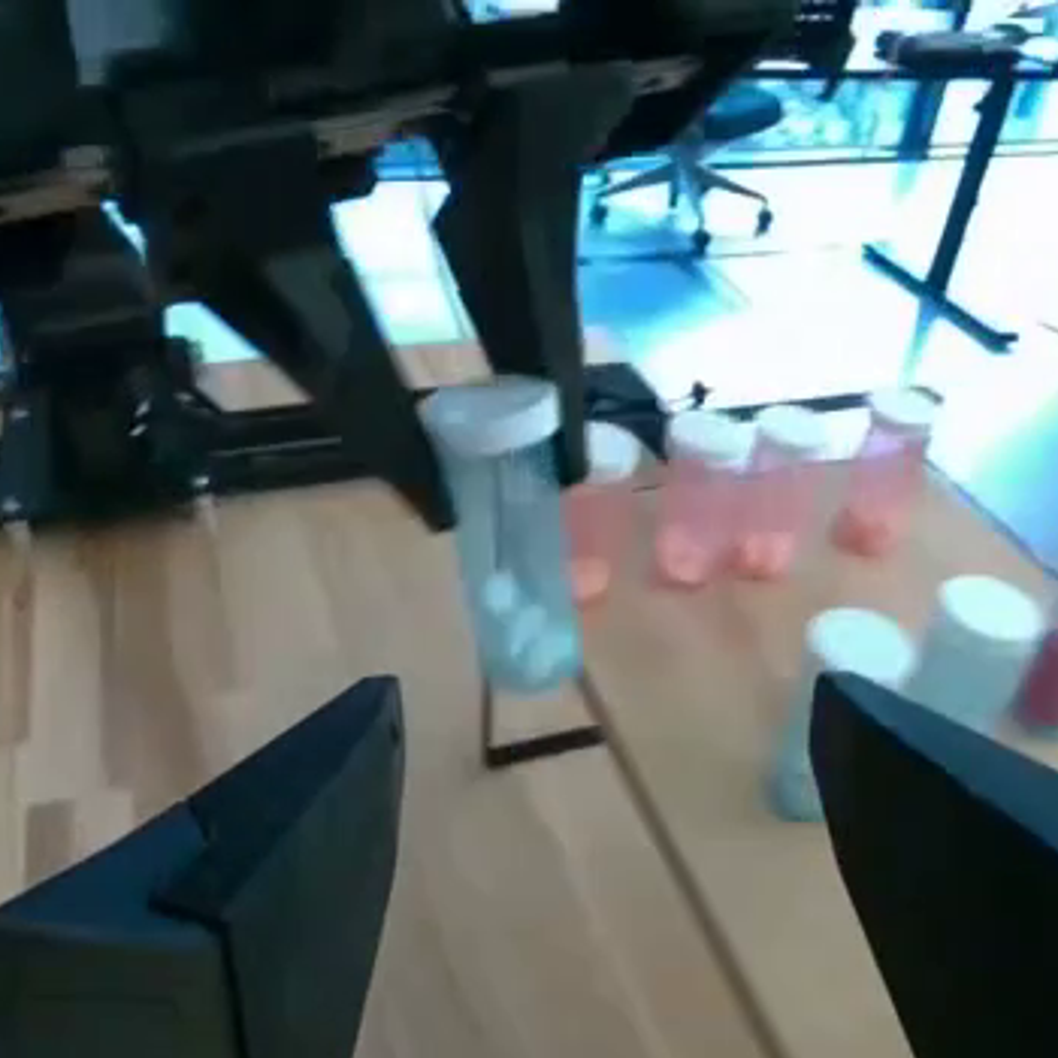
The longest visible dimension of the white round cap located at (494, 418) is 1.0 inches.
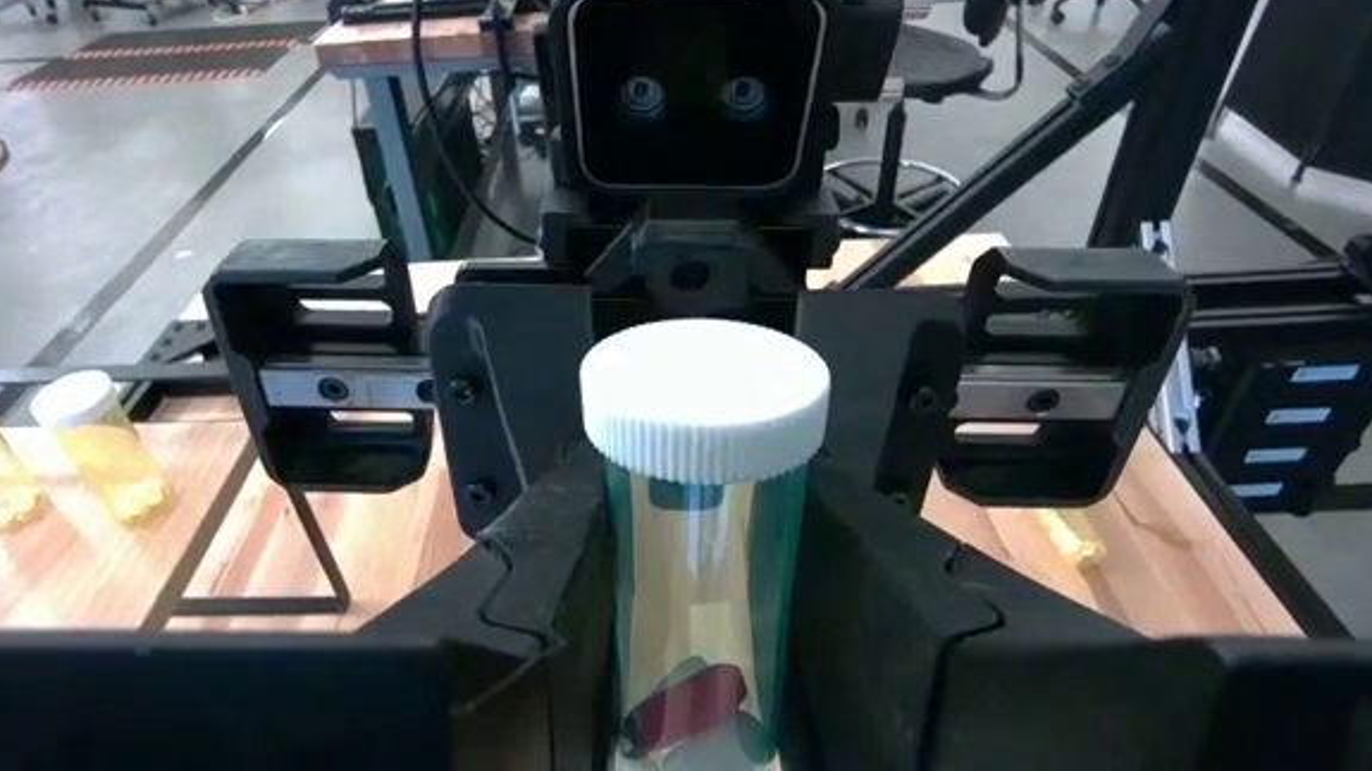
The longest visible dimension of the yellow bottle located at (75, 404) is 2.5 inches.
